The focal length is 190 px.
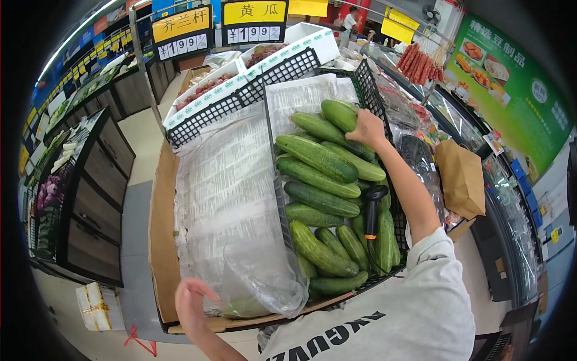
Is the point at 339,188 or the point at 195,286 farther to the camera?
the point at 339,188

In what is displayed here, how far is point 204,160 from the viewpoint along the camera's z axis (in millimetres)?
687

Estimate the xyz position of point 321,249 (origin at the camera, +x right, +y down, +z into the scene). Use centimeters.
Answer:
(5.2, 16.5, 44.3)

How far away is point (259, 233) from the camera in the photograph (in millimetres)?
516

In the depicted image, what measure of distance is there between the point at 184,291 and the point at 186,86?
1237mm

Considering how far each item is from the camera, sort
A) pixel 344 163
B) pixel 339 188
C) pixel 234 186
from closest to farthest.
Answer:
pixel 344 163 → pixel 339 188 → pixel 234 186

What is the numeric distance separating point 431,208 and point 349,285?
0.315 m

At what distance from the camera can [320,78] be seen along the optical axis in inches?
23.06

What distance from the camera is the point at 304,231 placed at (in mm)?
438

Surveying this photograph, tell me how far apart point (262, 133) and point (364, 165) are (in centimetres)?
36.5

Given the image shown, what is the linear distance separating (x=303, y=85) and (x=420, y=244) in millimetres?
604

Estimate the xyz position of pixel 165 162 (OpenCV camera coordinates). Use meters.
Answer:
(-0.552, -0.084, 0.606)

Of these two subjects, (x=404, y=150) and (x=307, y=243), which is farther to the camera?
(x=404, y=150)

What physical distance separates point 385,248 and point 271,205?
0.364m

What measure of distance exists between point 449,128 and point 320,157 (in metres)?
2.280

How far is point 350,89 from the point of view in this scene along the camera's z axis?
63.6cm

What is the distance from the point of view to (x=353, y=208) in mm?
495

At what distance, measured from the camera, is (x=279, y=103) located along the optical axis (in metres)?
0.592

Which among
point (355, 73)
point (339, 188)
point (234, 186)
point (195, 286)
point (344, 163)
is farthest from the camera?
point (355, 73)

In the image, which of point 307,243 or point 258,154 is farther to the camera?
point 258,154

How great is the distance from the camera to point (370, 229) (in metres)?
0.491

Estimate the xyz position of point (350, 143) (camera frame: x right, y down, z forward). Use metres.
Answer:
(0.140, -0.113, 0.504)

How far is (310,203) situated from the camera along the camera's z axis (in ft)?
1.539
